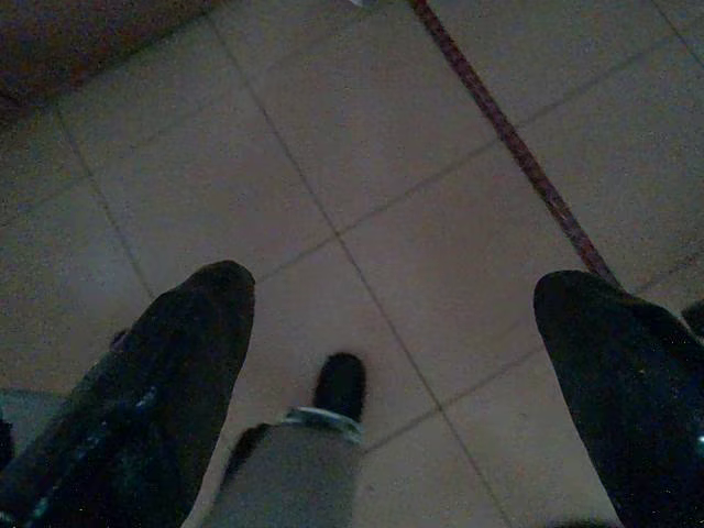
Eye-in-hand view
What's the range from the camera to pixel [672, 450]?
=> 0.06 m
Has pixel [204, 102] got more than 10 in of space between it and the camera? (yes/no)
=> yes
